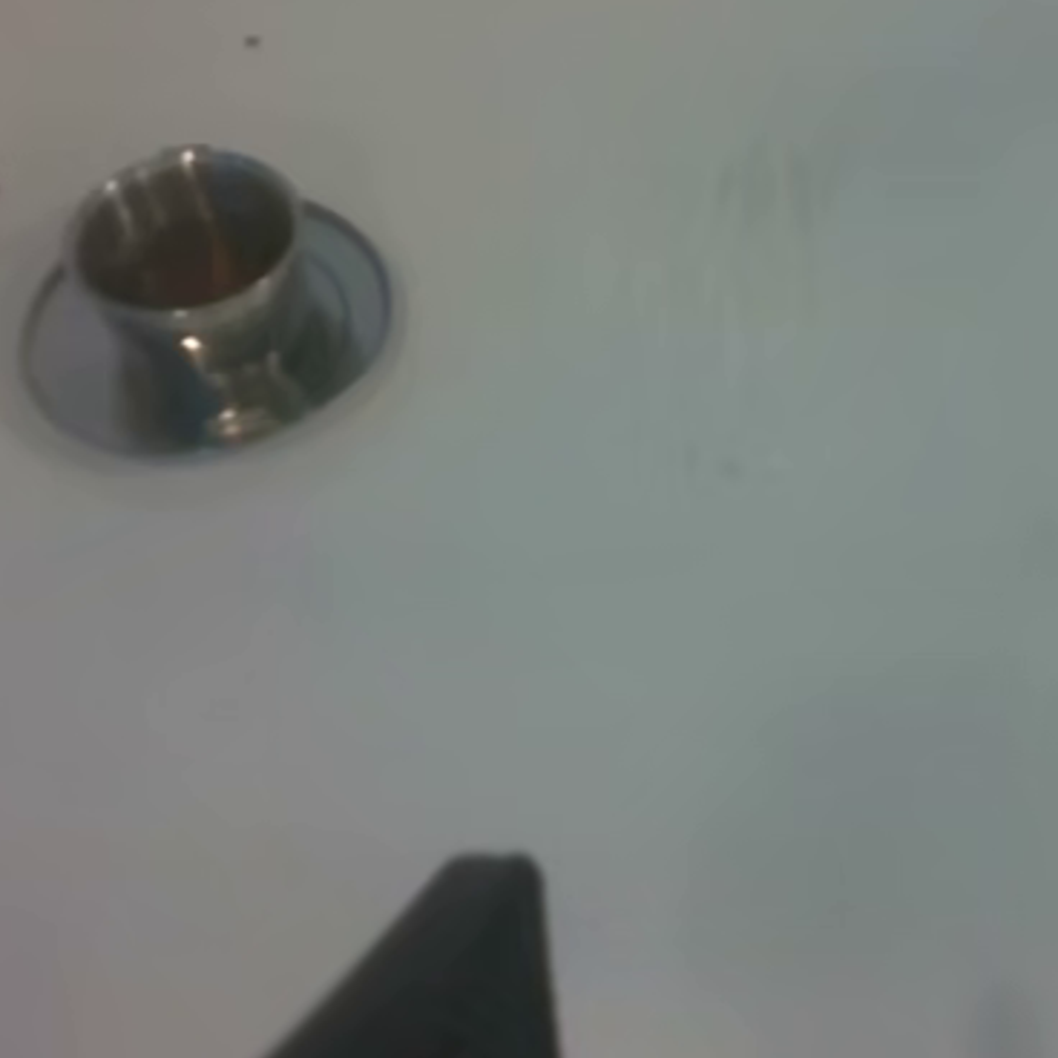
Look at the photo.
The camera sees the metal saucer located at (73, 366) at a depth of 17.6 in.
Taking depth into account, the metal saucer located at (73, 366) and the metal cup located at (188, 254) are 1.6 in apart.
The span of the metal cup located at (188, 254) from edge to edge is 1.8 in.
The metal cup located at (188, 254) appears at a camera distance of 17.5 in.
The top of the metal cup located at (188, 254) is 1.9 in above the table.
